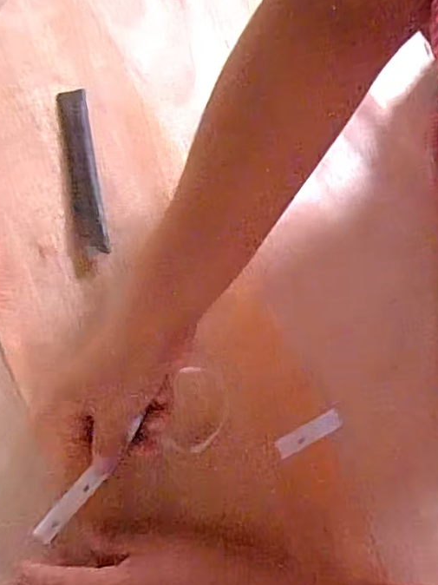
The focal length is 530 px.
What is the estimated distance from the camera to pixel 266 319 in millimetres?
420

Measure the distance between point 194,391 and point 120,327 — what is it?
0.231 feet

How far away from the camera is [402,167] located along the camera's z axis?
1.509ft

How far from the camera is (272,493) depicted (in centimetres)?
36.0

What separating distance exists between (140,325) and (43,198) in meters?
0.130

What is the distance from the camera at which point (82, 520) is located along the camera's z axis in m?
0.348

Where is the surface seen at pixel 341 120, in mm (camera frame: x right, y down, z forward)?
(71, -101, 312)

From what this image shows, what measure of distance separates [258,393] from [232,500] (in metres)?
0.077

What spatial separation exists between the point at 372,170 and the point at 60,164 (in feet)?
0.852

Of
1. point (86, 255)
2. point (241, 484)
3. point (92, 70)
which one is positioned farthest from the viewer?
point (92, 70)

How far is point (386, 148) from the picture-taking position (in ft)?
1.495

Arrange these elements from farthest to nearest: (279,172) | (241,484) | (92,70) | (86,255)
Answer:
1. (92,70)
2. (86,255)
3. (241,484)
4. (279,172)

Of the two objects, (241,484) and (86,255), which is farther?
(86,255)

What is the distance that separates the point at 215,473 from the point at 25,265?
0.207 meters

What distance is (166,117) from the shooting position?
438 mm

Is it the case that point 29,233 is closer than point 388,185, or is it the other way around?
point 29,233

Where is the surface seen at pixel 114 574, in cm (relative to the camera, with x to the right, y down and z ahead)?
(-6.2, 16.7, 31.7)

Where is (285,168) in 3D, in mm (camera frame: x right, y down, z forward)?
(40, -76, 326)

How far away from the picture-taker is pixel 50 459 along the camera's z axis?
37.0cm

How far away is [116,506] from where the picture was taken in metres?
0.343

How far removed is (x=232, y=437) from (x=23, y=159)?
0.271 m

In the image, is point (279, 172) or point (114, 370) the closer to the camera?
point (279, 172)

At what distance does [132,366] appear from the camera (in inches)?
14.81
